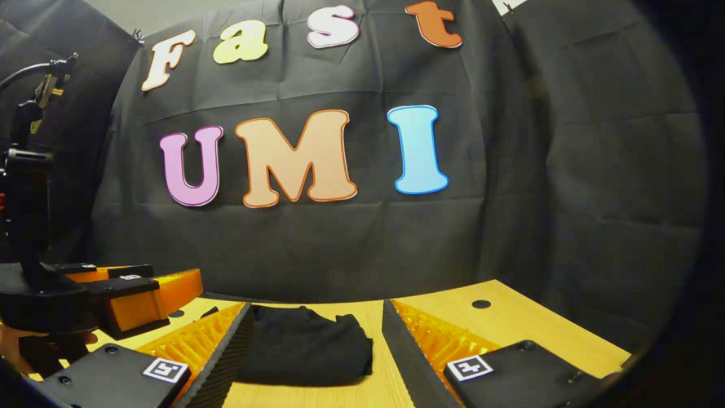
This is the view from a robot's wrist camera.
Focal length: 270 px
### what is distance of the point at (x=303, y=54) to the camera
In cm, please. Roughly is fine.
About 74cm

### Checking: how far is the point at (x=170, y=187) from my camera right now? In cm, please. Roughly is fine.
About 73cm

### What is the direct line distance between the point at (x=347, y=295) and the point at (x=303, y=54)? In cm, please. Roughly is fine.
About 86cm

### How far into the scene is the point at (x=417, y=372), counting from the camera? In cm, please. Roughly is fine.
About 8cm

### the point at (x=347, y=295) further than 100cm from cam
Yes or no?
No

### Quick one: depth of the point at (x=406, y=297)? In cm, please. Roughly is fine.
About 71cm

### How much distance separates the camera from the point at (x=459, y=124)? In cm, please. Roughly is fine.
About 74cm

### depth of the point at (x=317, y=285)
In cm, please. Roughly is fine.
About 73cm

